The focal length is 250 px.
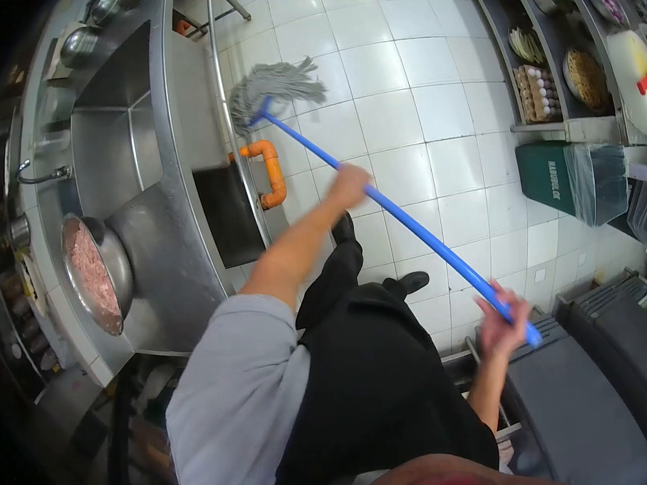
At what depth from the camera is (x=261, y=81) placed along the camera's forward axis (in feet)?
3.634

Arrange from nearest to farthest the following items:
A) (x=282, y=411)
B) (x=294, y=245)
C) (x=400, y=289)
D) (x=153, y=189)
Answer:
1. (x=282, y=411)
2. (x=294, y=245)
3. (x=153, y=189)
4. (x=400, y=289)

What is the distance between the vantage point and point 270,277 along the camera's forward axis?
398 mm

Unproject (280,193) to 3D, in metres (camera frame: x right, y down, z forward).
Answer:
(-0.171, -0.192, 0.959)

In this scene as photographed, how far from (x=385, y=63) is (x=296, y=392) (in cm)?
139.4

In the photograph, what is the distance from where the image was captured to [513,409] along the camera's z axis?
76.9cm

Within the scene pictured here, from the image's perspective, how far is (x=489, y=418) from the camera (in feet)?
1.052

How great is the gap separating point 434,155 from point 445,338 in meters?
1.237

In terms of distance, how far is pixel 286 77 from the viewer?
1105 millimetres

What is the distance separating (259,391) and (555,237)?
1968 mm

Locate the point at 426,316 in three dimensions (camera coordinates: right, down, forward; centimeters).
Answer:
(62.0, 45.8, 138.5)

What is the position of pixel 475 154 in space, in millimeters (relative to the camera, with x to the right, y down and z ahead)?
(818, -491, 1118)

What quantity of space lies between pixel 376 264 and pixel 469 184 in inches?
27.47

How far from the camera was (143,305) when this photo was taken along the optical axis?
2.107 ft

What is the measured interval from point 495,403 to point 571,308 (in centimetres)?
155.0

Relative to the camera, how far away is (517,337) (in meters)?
0.344

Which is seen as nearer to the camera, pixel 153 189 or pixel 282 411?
pixel 282 411

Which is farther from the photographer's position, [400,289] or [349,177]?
[400,289]

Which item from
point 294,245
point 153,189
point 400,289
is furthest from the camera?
point 400,289

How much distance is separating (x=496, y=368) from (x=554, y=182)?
39.72 inches

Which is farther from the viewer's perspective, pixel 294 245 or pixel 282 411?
pixel 294 245

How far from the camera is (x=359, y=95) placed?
3.642 feet

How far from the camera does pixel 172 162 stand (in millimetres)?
453
